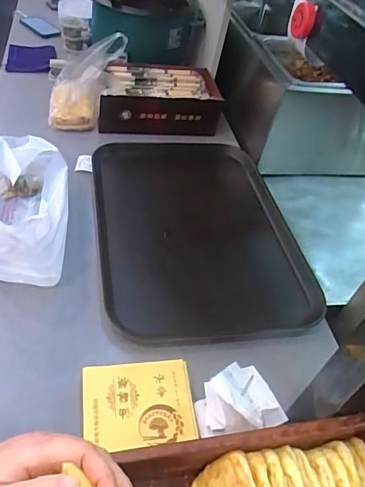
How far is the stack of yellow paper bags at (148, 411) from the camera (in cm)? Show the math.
Edge pixels: (82, 405), (193, 405)
True size ≈ 14.2 cm
Apparent size = 193 - 82 = 111 px
Focal length ≈ 420 px
Depth = focal length × true size / apparent size = 420 × 14.2 / 111 = 53.7 cm
